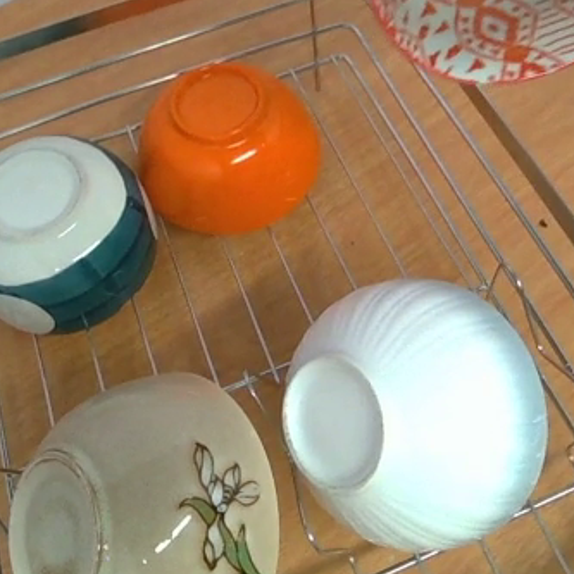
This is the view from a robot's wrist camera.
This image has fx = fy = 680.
<question>Which of the rack at <109, 16> and the sprig bowl at <143, 497> is the closer one to the gripper's fingertips?</question>
<answer>the sprig bowl</answer>
<question>which object is farther from the fingertips, the white bowl at <418, 412> or the teal bowl at <52, 233>? just the name please.</question>
<answer>the teal bowl</answer>
<question>hey, is the orange bowl at <228, 147> to the right of the gripper right now?</question>
<answer>no</answer>
<question>The sprig bowl at <143, 497> is fixed in place. Closer to the camera or farther from it: which way does the orange bowl at <228, 147> have to go to reach it?</question>
<answer>closer</answer>
